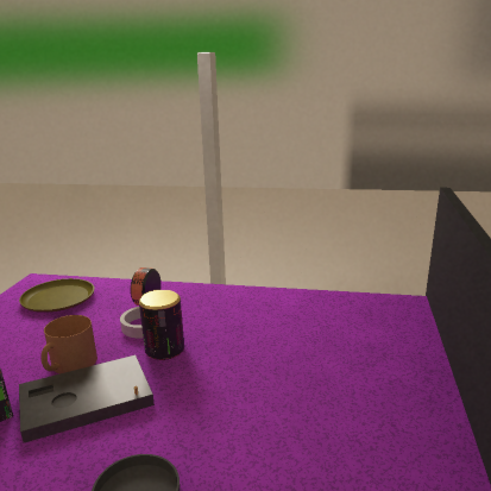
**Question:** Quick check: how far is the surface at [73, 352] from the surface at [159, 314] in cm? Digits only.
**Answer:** 16

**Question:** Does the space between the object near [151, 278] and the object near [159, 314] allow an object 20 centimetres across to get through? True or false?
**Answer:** false

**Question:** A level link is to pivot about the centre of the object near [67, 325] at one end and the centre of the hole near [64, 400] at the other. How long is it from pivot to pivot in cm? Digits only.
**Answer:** 14

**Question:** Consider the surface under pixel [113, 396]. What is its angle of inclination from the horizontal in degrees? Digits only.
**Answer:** 0

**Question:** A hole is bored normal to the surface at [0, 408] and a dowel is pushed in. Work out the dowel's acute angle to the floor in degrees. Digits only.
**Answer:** 0

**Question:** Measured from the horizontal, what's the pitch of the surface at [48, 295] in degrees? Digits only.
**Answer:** 1

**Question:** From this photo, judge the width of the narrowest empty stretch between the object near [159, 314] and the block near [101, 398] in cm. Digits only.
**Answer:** 3

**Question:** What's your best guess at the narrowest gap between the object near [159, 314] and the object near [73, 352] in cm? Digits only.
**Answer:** 9

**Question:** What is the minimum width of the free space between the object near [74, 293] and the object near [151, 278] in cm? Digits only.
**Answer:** 12

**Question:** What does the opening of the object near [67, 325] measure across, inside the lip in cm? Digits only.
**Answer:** 8

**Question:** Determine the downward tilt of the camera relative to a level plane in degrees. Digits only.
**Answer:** 20

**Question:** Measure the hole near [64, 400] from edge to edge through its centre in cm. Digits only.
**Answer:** 4

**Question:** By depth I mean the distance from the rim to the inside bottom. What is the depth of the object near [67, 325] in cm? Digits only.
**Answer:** 7

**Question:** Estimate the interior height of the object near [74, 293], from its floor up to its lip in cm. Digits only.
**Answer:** 1

